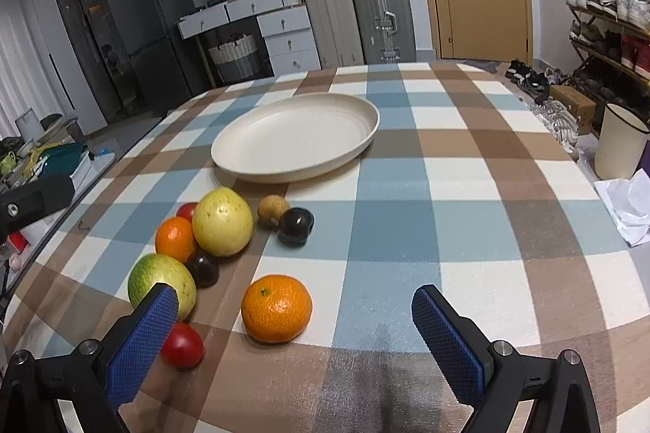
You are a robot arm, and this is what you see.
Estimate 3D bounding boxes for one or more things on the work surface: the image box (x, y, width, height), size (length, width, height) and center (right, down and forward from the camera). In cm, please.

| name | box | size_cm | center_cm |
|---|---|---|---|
| dark purple fruit | [279, 207, 35, 39] | [2.6, 1.8, 2.2] | [-2.1, 1.0, 21.6] |

